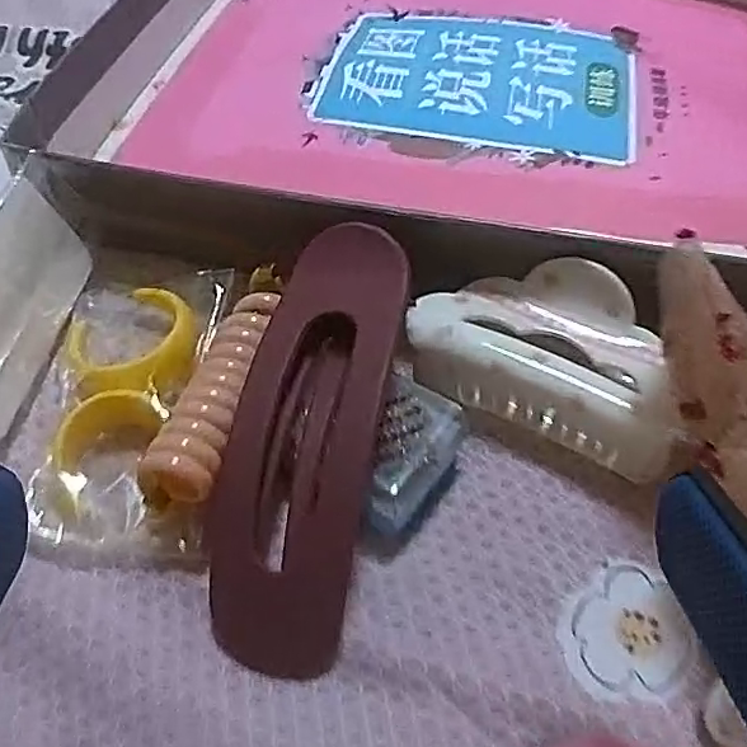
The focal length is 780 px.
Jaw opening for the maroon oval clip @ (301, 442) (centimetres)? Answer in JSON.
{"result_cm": 3.2}
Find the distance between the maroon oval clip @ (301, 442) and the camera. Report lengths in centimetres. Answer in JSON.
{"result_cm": 17.2}
